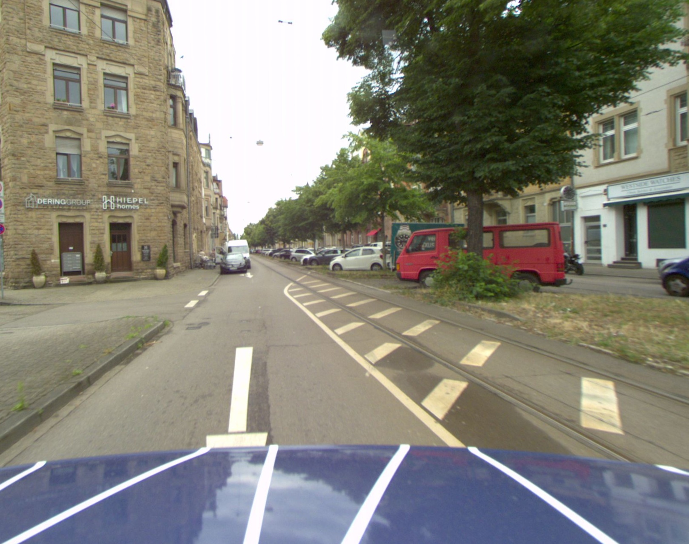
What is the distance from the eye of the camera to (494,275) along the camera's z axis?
9.75m

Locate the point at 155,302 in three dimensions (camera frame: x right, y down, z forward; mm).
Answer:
(-6619, 1075, 12502)

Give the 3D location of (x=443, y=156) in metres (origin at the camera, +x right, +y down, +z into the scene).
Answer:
(2.22, -2.78, 9.78)

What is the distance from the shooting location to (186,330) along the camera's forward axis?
7952 millimetres

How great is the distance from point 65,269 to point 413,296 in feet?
52.3

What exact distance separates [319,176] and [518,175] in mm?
19058

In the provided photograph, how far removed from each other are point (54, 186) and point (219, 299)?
11302 mm

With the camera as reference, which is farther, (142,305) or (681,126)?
(681,126)

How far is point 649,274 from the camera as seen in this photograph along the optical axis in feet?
61.5

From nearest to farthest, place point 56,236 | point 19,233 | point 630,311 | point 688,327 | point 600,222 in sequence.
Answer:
point 688,327 → point 630,311 → point 19,233 → point 56,236 → point 600,222

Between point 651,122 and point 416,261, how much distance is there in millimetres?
14403

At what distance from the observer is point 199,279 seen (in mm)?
21306

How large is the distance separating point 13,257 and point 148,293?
22.2ft

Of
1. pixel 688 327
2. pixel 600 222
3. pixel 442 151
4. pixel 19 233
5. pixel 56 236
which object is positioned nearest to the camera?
pixel 688 327

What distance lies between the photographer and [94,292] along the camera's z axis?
1493 centimetres

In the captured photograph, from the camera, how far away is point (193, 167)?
30.8m

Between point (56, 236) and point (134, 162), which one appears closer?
point (56, 236)

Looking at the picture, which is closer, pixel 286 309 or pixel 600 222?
pixel 286 309

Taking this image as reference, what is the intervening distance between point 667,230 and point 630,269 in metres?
2.24

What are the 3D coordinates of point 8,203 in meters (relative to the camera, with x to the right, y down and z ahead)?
(-15.02, -3.02, 14.70)

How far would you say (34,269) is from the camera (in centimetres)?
1498

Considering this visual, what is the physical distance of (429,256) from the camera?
12.4 meters

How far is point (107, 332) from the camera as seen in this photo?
23.8 feet
